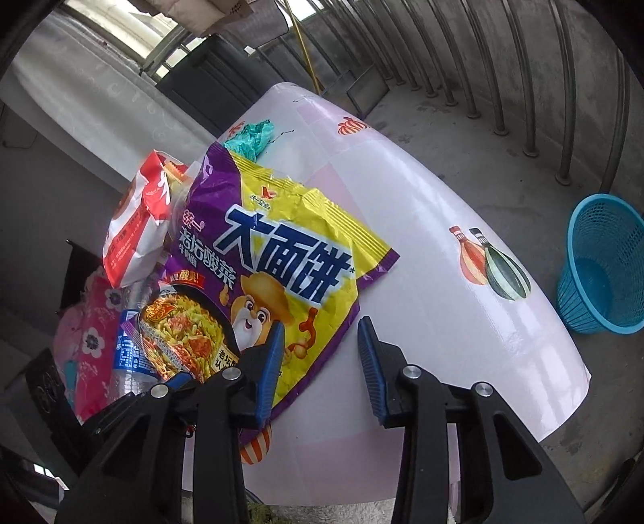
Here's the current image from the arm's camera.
Give me the depth of the spot at (423, 150). A rough figure will do.
32 inches.
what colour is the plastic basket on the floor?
the basket is blue.
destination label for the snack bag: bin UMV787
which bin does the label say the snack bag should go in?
bin UMV787
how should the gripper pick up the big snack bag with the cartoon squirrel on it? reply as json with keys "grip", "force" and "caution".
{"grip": "pinch a sealed edge or corner", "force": "gentle", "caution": "don't squeeze the middle, it could burst or crush what's inside"}
Of the two, the teal crumpled scrap at pixel (252, 135) and the spot at (449, 89), which one is farther back?
The spot at (449, 89).
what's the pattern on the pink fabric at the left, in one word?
floral
